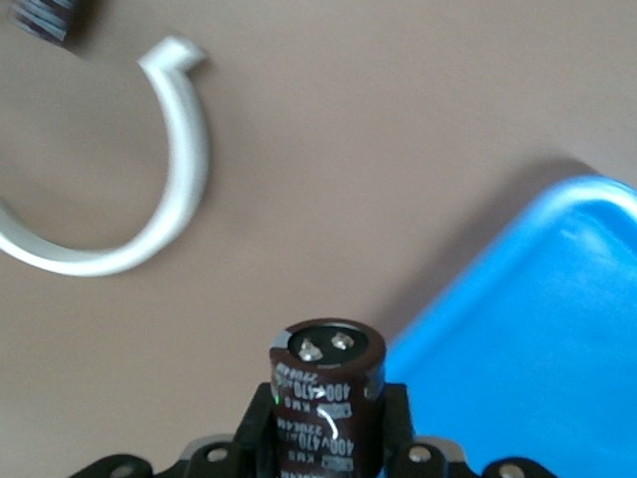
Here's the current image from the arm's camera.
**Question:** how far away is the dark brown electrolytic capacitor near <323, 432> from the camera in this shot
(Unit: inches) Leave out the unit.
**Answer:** 5.2

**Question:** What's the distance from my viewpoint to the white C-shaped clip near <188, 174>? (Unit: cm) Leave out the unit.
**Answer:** 31.7

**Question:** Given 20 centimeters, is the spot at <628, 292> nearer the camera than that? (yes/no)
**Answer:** no

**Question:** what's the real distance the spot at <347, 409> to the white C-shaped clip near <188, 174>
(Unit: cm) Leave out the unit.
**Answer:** 22.0

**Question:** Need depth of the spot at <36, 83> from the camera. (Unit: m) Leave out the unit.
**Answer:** 0.341

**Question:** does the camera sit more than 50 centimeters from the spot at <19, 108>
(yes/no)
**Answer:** no

